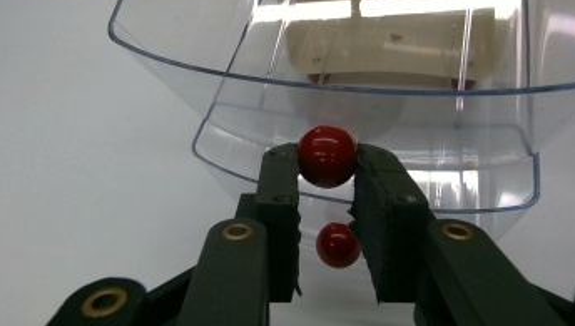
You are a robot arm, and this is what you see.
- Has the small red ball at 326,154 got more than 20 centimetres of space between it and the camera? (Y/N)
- N.
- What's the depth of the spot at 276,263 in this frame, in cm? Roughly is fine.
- 8 centimetres.
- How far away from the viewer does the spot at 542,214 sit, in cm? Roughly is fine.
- 17 centimetres.
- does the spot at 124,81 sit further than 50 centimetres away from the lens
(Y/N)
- N.
